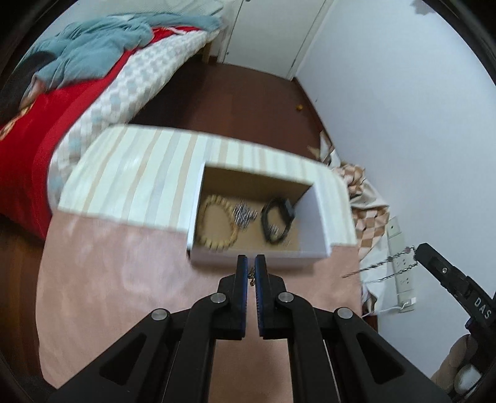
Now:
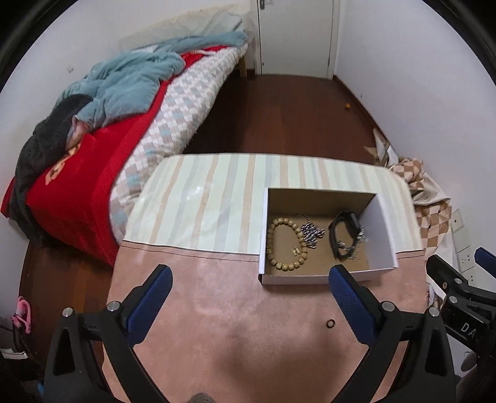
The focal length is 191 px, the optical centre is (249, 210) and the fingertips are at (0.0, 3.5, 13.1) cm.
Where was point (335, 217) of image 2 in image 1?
[269, 202]
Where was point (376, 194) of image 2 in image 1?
[312, 185]
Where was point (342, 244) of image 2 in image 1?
[274, 229]
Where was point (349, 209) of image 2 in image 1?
[284, 196]
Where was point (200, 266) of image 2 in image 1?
[129, 239]
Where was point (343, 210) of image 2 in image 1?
[278, 196]
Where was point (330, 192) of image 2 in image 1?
[266, 177]
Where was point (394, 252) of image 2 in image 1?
[328, 243]
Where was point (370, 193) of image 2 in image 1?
[307, 183]
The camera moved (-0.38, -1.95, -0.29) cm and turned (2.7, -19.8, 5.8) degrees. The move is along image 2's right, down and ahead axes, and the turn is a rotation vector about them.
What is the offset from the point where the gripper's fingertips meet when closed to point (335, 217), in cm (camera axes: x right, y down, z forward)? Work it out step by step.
In image 1: (269, 202)
Lens distortion: too large to triangulate
Estimated depth ≈ 28.3 cm
Right of the camera ≈ 13.8 cm
Down from the camera ≈ 1.2 cm
From the fingertips = (right, down, depth) − fingertips = (13.8, 1.2, 28.3) − (0.0, 3.5, 13.1) = (13.8, -2.3, 15.2) cm
Between the fingers? no
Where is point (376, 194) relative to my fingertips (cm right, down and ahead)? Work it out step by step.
In image 1: (312, 185)
Lens distortion: too large to triangulate
Estimated depth ≈ 24.7 cm
Right of the camera ≈ 19.6 cm
Down from the camera ≈ -2.4 cm
From the fingertips = (right, down, depth) − fingertips = (19.6, -2.4, 24.7) − (0.0, 3.5, 13.1) = (19.6, -5.9, 11.6) cm
Between the fingers? no
